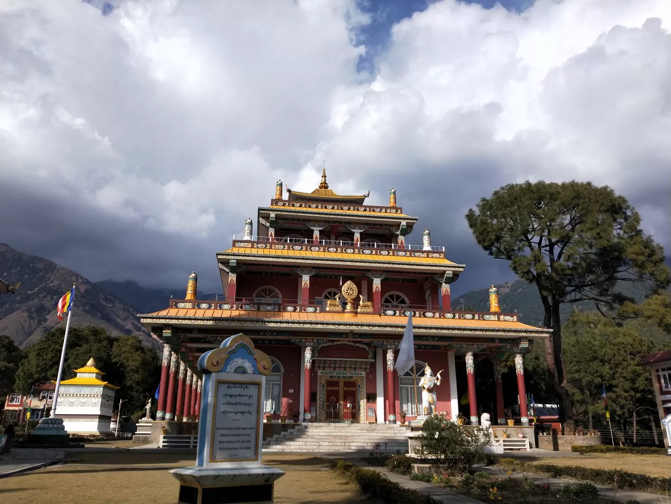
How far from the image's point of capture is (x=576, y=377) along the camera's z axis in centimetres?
3906

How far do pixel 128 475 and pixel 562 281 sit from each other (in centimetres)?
2641

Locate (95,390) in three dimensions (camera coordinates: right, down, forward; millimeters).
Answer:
(-17466, 10044, 36156)

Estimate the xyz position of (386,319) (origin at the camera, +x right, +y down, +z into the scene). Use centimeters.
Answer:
(271, 356, 2625)

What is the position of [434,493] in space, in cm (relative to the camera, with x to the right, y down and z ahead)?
(201, 488, 1006)

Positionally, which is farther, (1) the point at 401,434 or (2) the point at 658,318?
(2) the point at 658,318

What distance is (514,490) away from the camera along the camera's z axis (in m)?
10.6

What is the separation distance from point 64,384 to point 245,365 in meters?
34.4

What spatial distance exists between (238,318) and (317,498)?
1557cm

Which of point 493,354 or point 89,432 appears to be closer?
point 493,354

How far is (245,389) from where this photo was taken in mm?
7969

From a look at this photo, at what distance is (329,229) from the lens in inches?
1321

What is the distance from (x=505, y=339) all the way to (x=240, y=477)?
22006 millimetres

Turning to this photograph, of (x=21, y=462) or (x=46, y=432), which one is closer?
(x=21, y=462)

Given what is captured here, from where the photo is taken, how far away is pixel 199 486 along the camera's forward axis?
6793 mm

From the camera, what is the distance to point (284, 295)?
1180 inches

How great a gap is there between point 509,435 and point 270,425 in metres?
11.7

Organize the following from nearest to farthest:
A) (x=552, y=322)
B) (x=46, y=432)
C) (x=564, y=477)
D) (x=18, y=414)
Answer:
(x=564, y=477)
(x=46, y=432)
(x=552, y=322)
(x=18, y=414)

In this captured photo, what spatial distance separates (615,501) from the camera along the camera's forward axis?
880 centimetres

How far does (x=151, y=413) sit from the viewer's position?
41.4 m

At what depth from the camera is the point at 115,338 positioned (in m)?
52.2

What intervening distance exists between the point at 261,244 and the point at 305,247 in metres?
2.65

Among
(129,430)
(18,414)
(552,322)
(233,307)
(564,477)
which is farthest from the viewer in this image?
(18,414)
